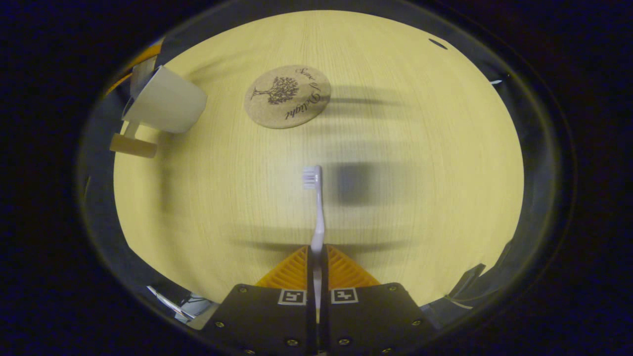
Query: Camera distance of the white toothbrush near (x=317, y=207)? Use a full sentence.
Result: The estimated depth of the white toothbrush near (x=317, y=207) from the camera is 0.141 metres.
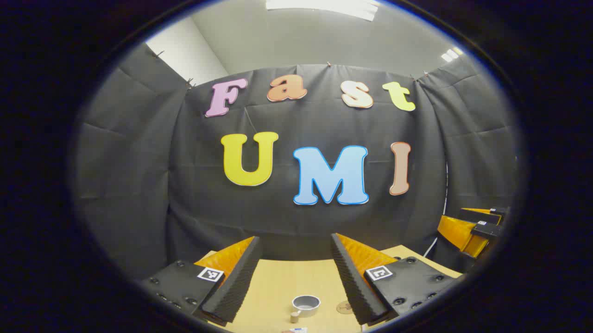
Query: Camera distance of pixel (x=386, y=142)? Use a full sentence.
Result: The estimated depth of pixel (x=386, y=142) from the camera is 0.753 metres.
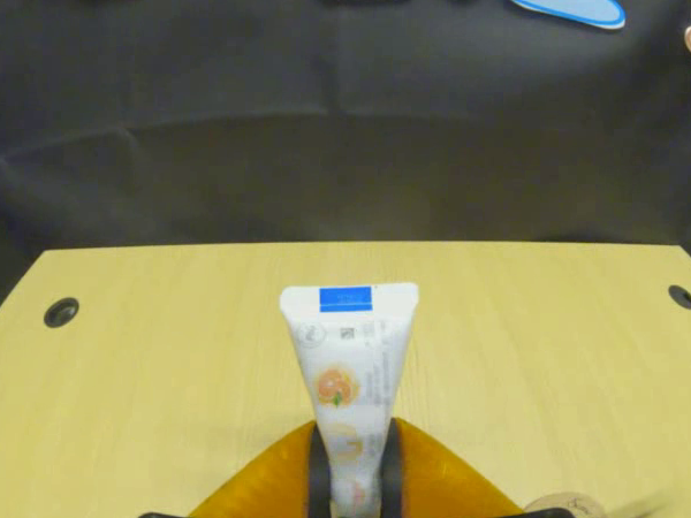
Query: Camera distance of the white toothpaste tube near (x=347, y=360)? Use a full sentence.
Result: The estimated depth of the white toothpaste tube near (x=347, y=360) from the camera is 0.093 metres.
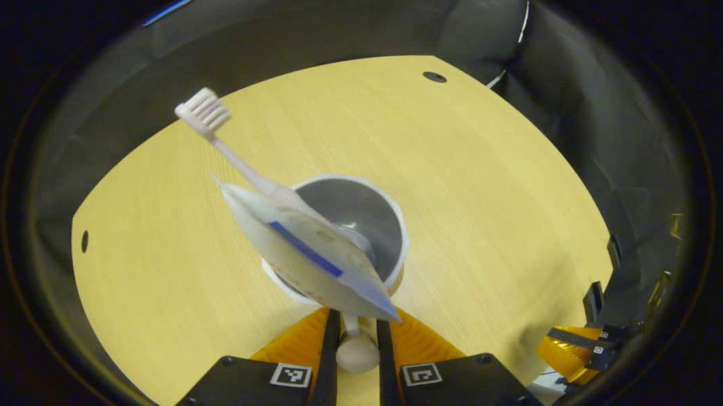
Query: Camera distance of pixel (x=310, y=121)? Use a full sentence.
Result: The estimated depth of pixel (x=310, y=121) from the camera is 0.332 metres.
